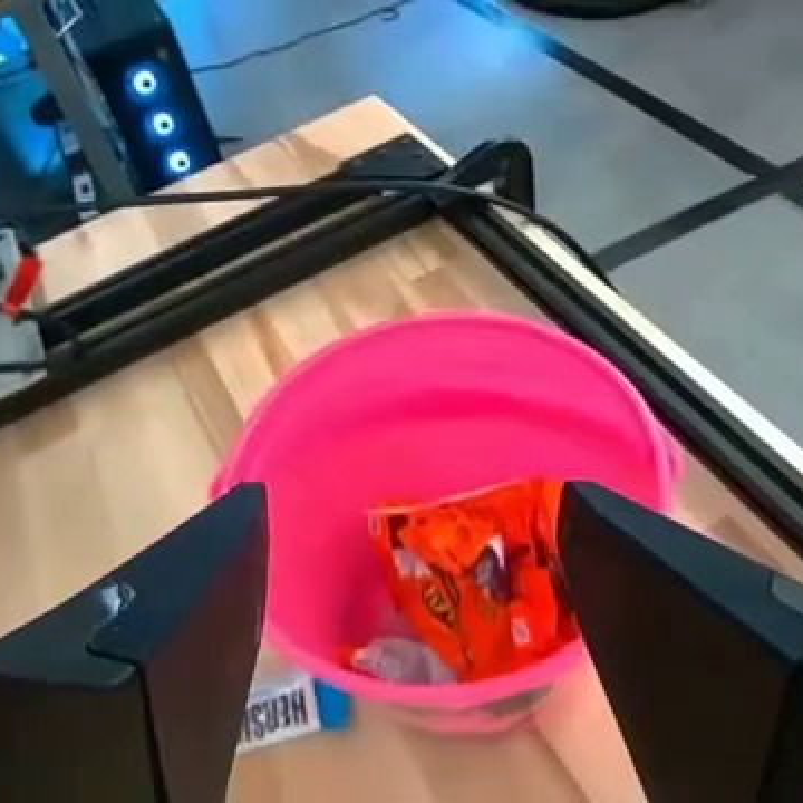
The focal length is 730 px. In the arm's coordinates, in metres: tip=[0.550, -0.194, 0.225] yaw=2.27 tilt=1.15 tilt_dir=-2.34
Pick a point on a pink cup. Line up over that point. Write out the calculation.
Pink cup: at (444, 404)
Where the gripper would land: below the image
Gap right in the image ≈ -0.006 m
Gap up in the image ≈ 0.154 m
Image right, in the arm's axes = (cos(yaw), sin(yaw)) = (cos(2.27), sin(2.27)) = (-0.644, 0.765)
Image up, in the arm's axes = (-sin(yaw), cos(yaw)) = (-0.765, -0.644)
Move = gap right * image right + gap up * image up = -0.006 * (-0.644, 0.765) + 0.154 * (-0.765, -0.644) = (-0.114, -0.104) m
Goal = tip + move = (0.550, -0.194) + (-0.114, -0.104) = (0.436, -0.298) m
Length of the move = sqrt((-0.114)^2 + (-0.104)^2) = 0.154 m
Already lined up (within 0.02 m)? 0.154 >= 0.02, so no
